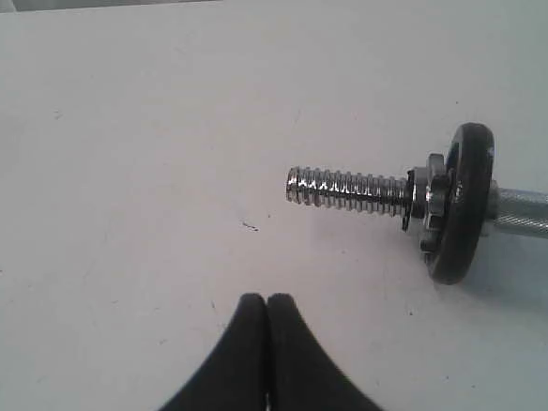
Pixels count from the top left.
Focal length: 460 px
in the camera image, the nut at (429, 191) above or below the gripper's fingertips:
above
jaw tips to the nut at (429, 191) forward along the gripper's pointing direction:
0.118 metres
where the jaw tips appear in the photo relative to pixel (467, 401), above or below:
above
